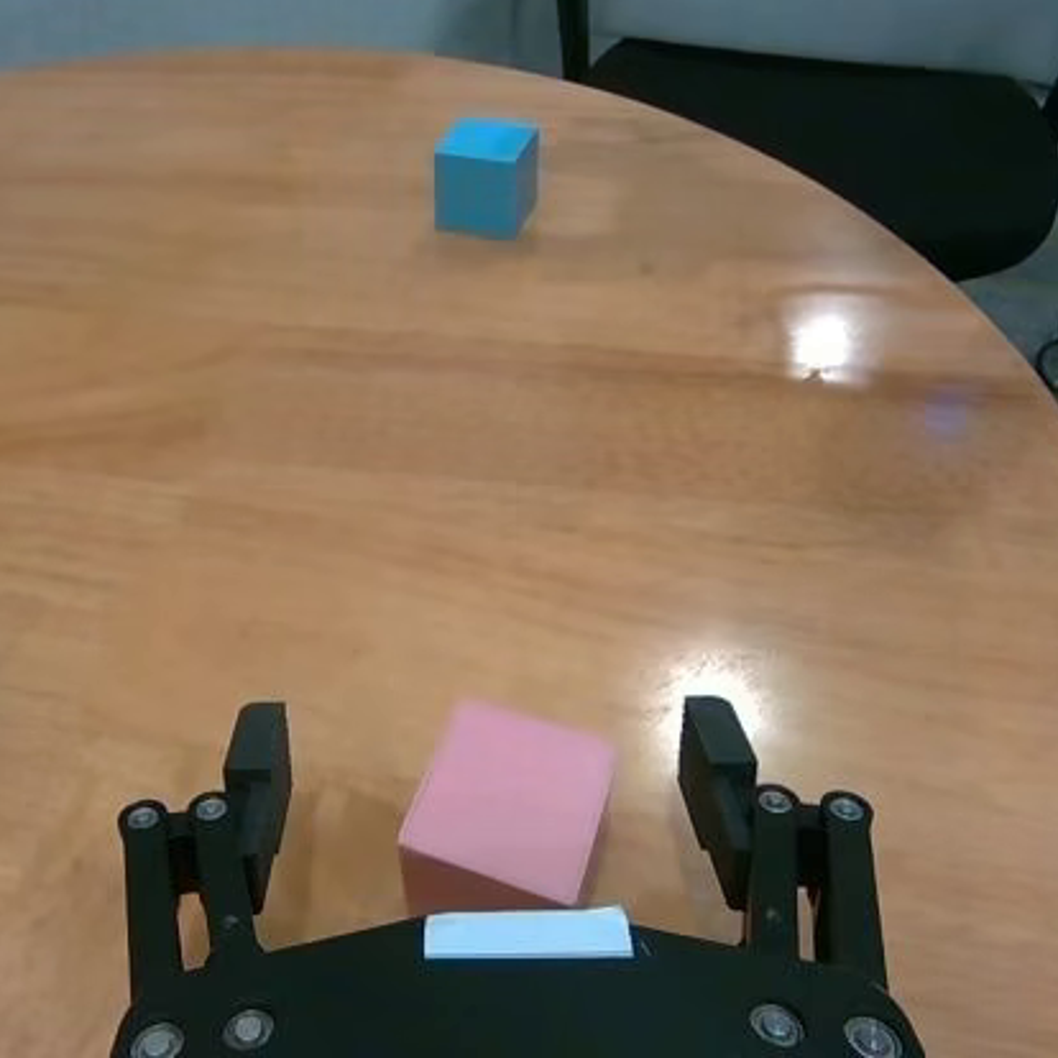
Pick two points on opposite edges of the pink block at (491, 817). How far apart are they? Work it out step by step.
Real span ≈ 3.0 cm
Edge pixels: (412, 800), (594, 840)
Apparent span = √((594 - 412)² + (840 - 800)²) = 186 px
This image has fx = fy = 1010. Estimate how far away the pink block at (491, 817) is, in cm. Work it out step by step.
Distance from the camera = focal length · real span / apparent span = 1010 · 3.0 / 186 = 16.3 cm
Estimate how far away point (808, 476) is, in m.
0.263
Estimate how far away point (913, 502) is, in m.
0.255
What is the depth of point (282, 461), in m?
0.277
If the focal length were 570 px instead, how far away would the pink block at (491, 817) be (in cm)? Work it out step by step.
Distance from the camera = focal length · real span / apparent span = 570 · 3.0 / 186 = 9.2 cm
